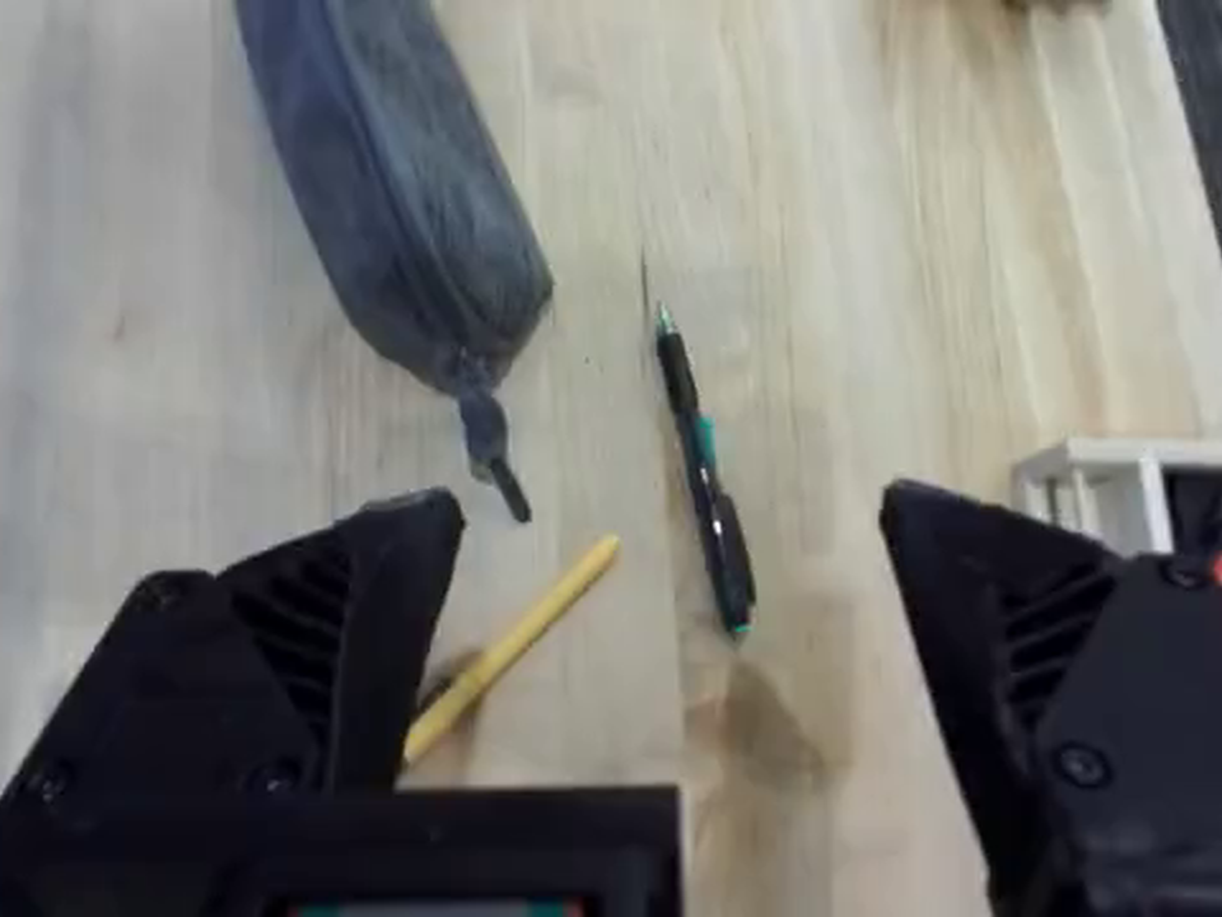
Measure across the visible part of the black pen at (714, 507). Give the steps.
Real size ≈ 13.9 cm
Edges: (670, 315), (743, 630)
Size in the image = sqrt((743 - 670)^2 + (630 - 315)^2) = 323 px
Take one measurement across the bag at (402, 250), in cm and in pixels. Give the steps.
Real size ≈ 8.0 cm
Edges: (332, 282), (518, 199)
Size in the image = sqrt((518 - 332)^2 + (282 - 199)^2) = 204 px
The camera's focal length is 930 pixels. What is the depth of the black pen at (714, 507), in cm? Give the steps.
Distance from the camera = focal length * real size / size in the image = 930 * 13.9 / 323 = 40.0 cm
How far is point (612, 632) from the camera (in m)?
0.372
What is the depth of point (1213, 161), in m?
1.720
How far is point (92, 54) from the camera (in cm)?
38.9
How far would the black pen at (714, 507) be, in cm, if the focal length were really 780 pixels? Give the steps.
Distance from the camera = focal length * real size / size in the image = 780 * 13.9 / 323 = 33.6 cm
